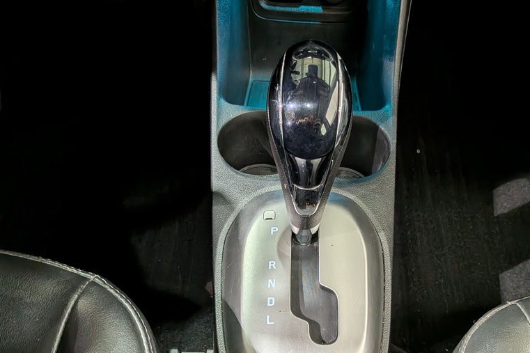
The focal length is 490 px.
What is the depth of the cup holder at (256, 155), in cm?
46.0
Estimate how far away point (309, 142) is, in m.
0.302
